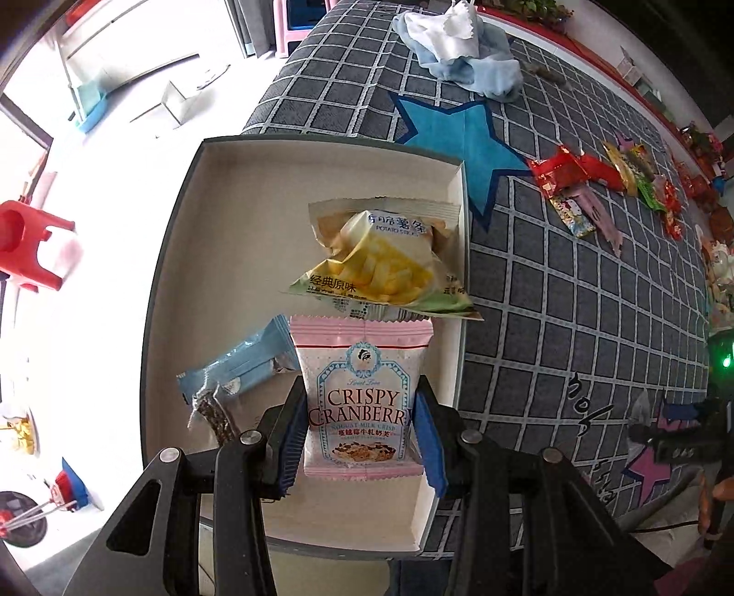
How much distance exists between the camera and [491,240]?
7.95 inches

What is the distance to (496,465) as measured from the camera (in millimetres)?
62

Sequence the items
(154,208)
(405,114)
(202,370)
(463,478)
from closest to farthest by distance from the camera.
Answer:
(463,478) → (202,370) → (405,114) → (154,208)

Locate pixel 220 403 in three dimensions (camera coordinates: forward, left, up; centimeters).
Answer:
(15.8, 9.0, -5.9)

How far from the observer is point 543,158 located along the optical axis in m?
0.217

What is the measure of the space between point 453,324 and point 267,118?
24.6cm

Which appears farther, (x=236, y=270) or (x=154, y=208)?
(x=154, y=208)

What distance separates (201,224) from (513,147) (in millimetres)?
294

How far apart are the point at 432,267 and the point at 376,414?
0.269ft

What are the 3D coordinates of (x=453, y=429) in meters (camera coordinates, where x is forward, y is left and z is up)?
(0.081, -0.029, -0.038)

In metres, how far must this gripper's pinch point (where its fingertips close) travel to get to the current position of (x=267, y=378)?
0.069

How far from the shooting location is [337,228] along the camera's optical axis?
0.176 meters

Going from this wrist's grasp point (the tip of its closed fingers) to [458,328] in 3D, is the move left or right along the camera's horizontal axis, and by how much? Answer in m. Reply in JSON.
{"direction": "right", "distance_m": 0.060}

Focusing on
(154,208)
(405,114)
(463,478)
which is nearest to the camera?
(463,478)

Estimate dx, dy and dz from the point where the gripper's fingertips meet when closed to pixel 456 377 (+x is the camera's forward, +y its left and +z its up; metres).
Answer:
(0.027, -0.057, -0.004)

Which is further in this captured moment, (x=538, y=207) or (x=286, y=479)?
(x=538, y=207)

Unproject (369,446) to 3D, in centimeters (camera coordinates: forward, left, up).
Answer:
(10.5, -0.3, -5.4)

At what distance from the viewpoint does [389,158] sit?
0.186 m

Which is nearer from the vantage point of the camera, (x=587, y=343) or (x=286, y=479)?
(x=286, y=479)

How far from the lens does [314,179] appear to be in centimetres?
19.5

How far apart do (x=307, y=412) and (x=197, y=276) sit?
0.144 metres

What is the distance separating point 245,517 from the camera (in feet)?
0.148

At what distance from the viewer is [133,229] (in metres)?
0.787

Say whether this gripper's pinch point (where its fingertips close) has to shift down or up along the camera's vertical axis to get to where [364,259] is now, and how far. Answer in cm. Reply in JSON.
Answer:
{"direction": "up", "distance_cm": 6.1}

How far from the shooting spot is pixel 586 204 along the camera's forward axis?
0.669 feet

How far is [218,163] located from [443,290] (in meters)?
0.202

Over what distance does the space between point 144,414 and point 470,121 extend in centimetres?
37.7
